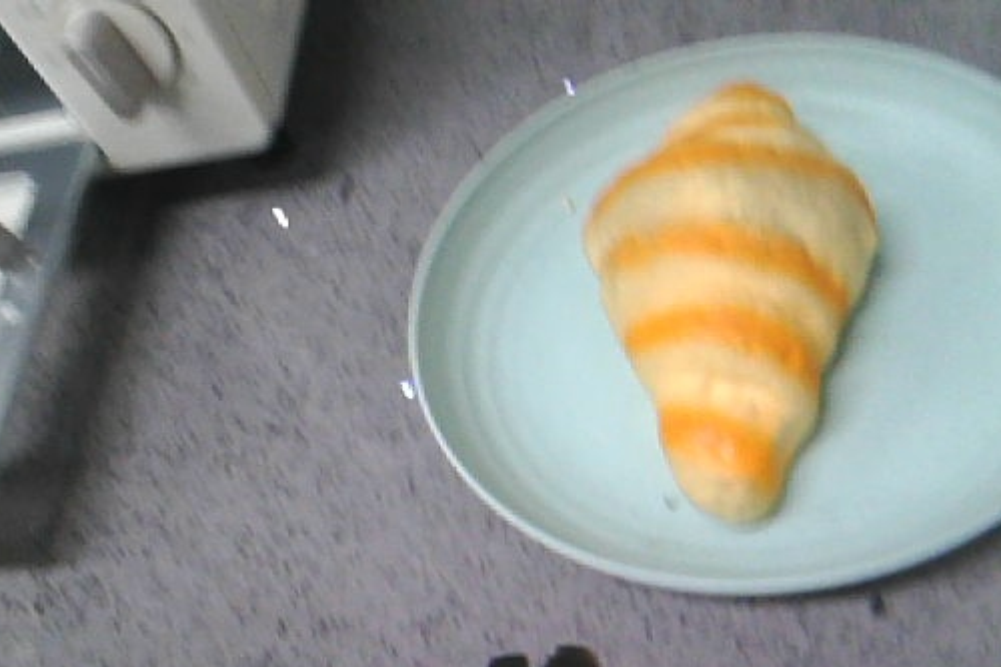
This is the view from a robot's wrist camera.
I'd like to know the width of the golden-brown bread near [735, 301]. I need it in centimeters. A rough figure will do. roughly 8 cm
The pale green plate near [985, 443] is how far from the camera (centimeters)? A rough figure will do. roughly 26 cm
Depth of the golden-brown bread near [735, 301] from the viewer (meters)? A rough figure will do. roughly 0.26 m
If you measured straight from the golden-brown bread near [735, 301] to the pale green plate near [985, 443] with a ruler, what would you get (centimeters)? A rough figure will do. roughly 8 cm
